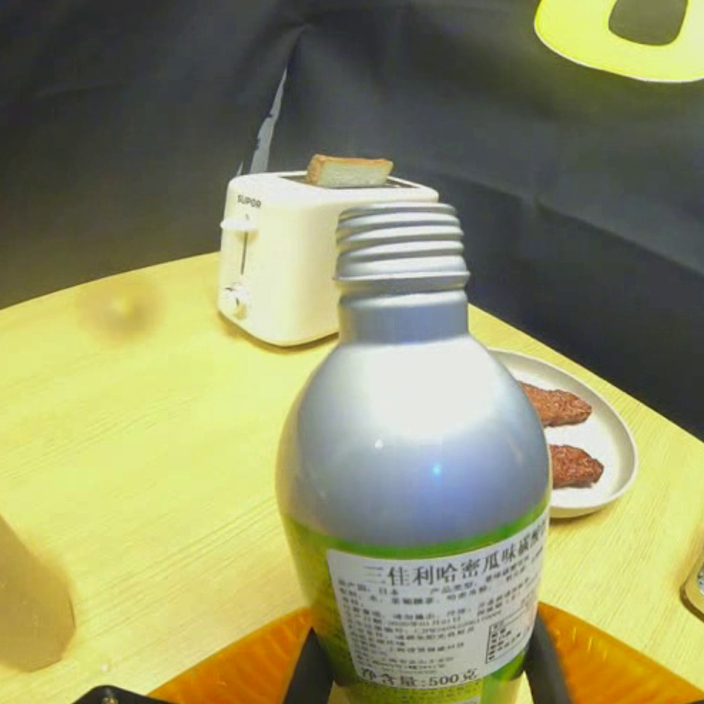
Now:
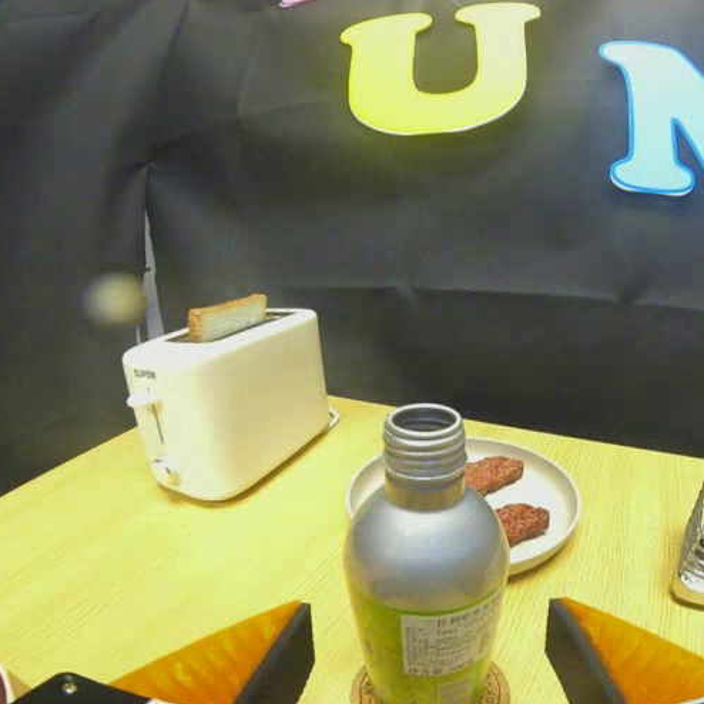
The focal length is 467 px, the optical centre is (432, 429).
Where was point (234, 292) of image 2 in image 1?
[358, 154]
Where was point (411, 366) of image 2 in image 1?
[510, 274]
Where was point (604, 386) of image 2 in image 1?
[687, 366]
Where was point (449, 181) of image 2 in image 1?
[618, 119]
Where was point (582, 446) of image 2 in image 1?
[646, 413]
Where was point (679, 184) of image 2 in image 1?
out of view
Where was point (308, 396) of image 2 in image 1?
hidden
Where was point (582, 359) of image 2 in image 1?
[677, 332]
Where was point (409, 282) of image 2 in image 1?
[539, 200]
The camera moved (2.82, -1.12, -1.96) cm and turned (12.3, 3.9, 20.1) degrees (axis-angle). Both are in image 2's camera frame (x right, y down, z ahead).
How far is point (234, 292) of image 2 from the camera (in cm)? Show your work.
Match in image 1: (358, 154)
Lens distortion: too large to triangulate
Estimated depth ≈ 77.4 cm
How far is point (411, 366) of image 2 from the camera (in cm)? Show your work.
Match in image 1: (510, 274)
Lens distortion: too large to triangulate
Estimated depth ≈ 68.5 cm
